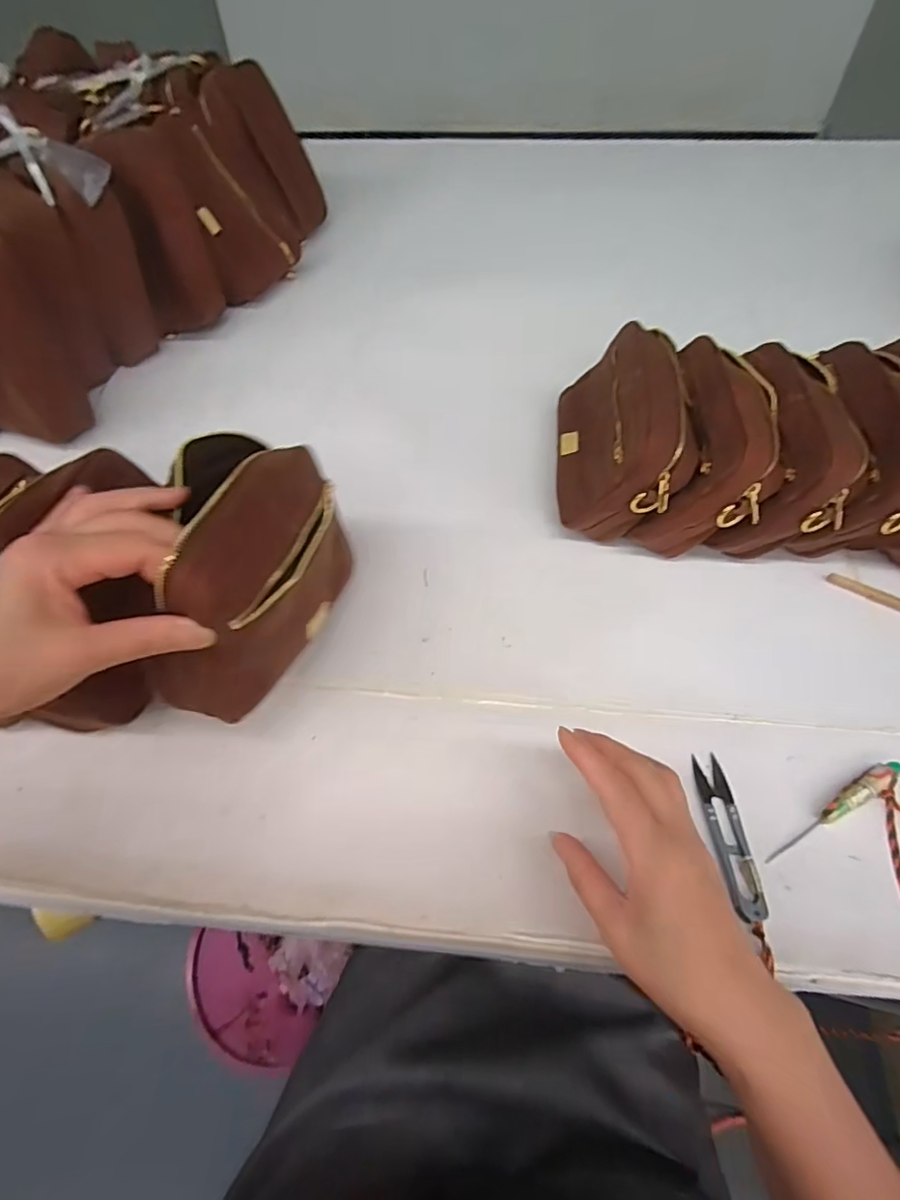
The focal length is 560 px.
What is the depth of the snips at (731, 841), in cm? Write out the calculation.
Edge pixels: (694, 756), (748, 926)
Actual size ~ 11.5 cm
Apparent size = sqrt((748 - 694)**2 + (926 - 756)**2) = 178 px
Depth = focal length * actual size / apparent size = 560 * 11.5 / 178 = 36.2 cm
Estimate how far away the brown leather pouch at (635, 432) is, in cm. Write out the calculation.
Edge pixels: (627, 324), (627, 535)
Actual size ~ 18.9 cm
Apparent size = 535 - 324 = 211 px
Depth = focal length * actual size / apparent size = 560 * 18.9 / 211 = 50.2 cm
